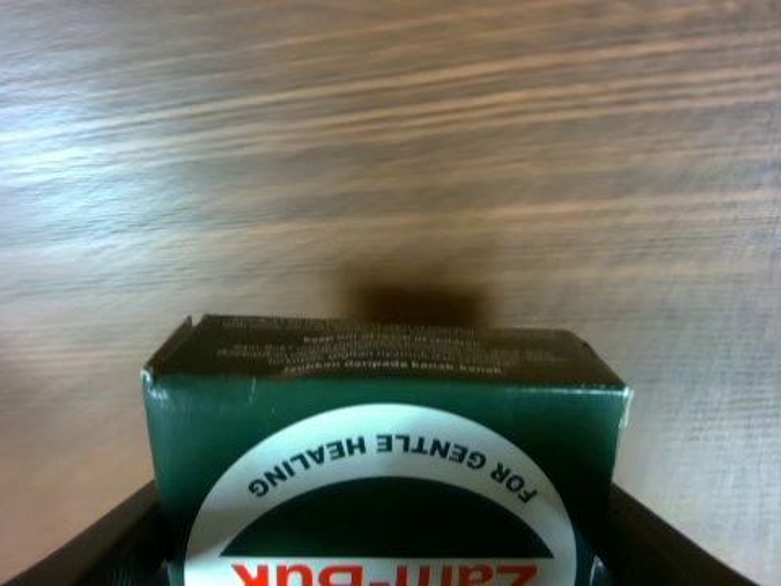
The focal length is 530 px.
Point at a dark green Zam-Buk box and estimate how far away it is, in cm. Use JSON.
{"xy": [384, 454], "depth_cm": 7.0}
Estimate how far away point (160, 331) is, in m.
0.12
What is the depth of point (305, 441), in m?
0.07
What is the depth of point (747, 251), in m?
0.10
